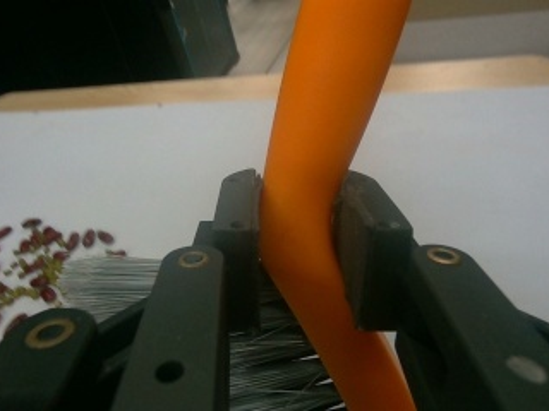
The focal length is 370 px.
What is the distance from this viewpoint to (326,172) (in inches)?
3.40

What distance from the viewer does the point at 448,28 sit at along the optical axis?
133.7 cm

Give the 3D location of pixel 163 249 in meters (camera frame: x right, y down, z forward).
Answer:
(-0.077, 0.030, 0.258)

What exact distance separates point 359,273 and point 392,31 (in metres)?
0.052

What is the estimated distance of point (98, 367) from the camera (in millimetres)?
60

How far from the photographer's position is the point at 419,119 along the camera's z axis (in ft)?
1.020

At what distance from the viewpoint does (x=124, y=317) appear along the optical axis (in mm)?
70

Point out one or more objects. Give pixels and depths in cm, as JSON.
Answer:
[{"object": "brush", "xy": [326, 129], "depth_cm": 8.3}]

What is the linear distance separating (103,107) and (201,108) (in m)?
0.185

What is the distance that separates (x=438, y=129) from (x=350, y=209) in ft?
0.806

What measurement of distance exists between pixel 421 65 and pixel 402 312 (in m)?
0.401

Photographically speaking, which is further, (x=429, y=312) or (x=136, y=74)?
(x=136, y=74)

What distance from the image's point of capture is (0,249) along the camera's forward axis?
29.3cm

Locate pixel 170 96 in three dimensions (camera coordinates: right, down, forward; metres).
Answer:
(-0.137, -0.144, 0.489)

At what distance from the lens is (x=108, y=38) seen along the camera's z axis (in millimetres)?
1357

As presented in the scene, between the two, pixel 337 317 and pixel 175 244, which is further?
pixel 175 244

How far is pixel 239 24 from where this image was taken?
9.189 ft

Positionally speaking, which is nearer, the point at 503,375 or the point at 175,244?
the point at 503,375
